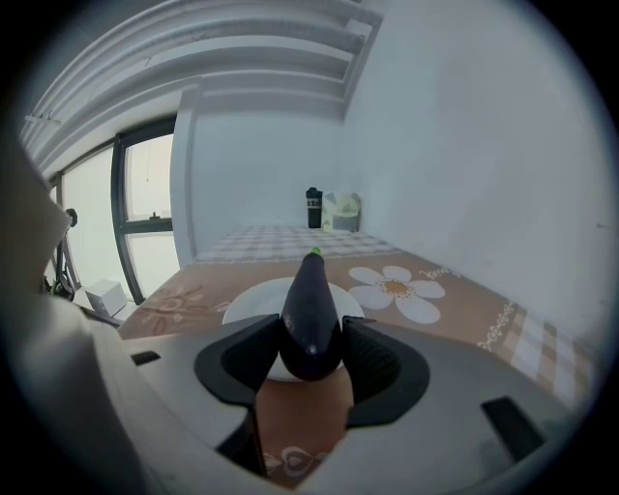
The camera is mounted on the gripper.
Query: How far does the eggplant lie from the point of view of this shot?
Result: 96mm
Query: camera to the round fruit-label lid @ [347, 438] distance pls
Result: I don't see a round fruit-label lid.
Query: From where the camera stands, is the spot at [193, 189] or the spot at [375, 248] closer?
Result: the spot at [375, 248]
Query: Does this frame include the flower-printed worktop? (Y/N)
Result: Y
